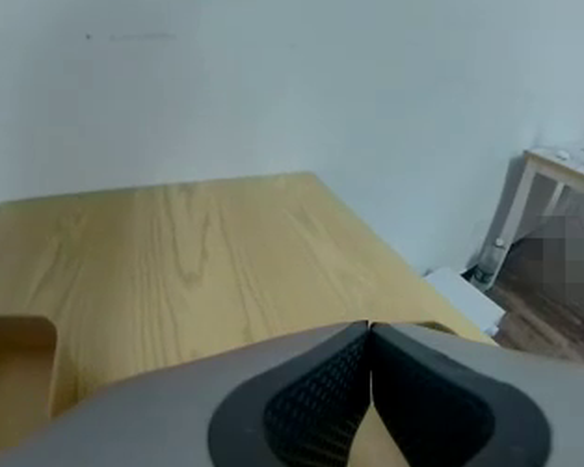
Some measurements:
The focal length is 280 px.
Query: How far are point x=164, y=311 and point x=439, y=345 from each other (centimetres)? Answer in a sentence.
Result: The direct distance between point x=164, y=311 and point x=439, y=345 works out to 27.0 cm.
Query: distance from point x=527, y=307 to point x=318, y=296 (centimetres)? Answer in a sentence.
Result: In the real scene, point x=527, y=307 and point x=318, y=296 are separated by 141.5 cm, point to point.
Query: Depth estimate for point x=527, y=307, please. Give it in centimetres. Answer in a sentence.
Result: In this image, the depth of point x=527, y=307 is roughly 110.4 cm.
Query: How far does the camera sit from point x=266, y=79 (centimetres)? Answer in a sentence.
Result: Along the camera's viewing axis, point x=266, y=79 is 44.4 cm out.
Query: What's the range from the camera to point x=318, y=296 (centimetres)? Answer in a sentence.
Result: The estimated depth of point x=318, y=296 from the camera is 31.0 cm.
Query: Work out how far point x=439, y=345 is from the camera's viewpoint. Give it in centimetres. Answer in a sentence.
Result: Point x=439, y=345 is at a depth of 8.4 cm.
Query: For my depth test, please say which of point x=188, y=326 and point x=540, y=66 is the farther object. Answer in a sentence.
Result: From the camera's viewpoint, the farther of point x=188, y=326 and point x=540, y=66 is point x=540, y=66.
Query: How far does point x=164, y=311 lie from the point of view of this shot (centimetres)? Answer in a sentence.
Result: Point x=164, y=311 has a depth from the camera of 28.7 cm.
